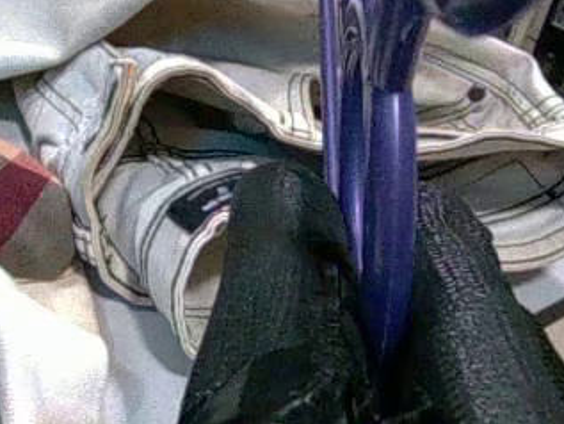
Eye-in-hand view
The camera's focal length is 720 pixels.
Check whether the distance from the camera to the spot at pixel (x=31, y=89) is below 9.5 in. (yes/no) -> no
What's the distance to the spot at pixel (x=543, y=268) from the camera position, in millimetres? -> 344 mm from the camera.
